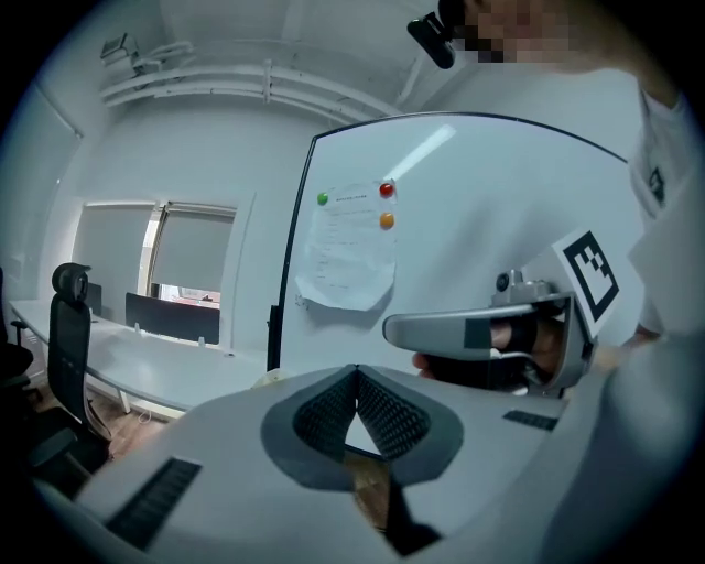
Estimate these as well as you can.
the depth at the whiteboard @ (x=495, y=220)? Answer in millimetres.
approx. 246 mm
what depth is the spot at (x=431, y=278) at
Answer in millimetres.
approx. 283 mm
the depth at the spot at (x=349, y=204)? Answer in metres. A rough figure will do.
approx. 0.36 m
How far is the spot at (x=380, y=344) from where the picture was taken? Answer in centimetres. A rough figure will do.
approx. 30 cm
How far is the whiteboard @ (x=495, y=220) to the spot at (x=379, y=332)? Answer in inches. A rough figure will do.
approx. 12 in
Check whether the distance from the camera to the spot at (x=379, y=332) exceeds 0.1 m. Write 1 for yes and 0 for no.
1
